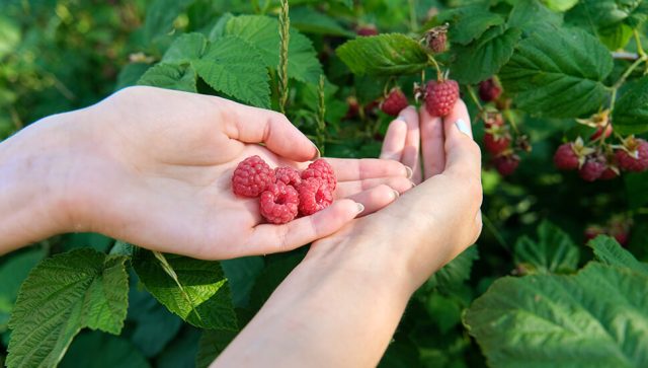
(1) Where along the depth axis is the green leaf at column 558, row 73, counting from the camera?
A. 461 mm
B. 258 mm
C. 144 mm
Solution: A
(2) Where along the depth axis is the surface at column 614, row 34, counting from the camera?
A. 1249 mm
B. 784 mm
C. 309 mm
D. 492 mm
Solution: D
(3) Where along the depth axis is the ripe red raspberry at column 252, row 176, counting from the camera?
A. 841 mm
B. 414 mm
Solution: B
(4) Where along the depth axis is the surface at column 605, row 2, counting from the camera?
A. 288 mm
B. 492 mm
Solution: B
